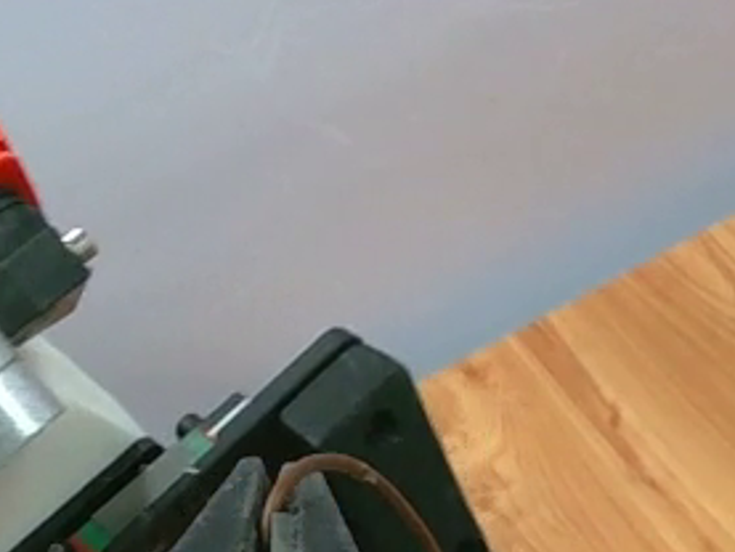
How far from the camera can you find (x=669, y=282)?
76.4cm

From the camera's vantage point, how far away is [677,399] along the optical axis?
2.237 feet

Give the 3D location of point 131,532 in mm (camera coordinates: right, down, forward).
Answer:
(-39, 42, 184)

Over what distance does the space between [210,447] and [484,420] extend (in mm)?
543

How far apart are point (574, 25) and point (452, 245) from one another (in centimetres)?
16.3

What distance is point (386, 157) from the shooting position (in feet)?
2.41

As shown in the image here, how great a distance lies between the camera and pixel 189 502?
188 millimetres

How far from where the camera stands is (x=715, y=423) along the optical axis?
65.9cm

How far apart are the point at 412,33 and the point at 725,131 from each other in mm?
253

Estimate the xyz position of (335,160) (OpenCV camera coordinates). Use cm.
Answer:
(-2.0, -7.2, 72.4)

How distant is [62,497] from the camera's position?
0.586ft

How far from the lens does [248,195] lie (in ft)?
2.35

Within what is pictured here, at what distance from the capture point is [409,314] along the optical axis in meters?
0.80

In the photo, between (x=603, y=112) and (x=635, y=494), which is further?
(x=603, y=112)

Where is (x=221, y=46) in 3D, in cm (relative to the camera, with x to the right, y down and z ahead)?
(-8.5, -13.2, 66.5)

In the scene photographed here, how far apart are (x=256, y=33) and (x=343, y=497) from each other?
51.5 cm

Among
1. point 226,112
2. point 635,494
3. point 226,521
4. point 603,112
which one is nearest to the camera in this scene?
point 226,521

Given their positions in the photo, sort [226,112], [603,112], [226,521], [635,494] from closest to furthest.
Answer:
[226,521]
[635,494]
[226,112]
[603,112]

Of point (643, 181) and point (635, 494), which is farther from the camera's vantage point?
point (643, 181)

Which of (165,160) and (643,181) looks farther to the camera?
(643,181)

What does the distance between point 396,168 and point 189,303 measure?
160 mm

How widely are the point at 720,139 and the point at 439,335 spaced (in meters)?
0.24

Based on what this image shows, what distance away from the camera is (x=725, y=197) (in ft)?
2.75
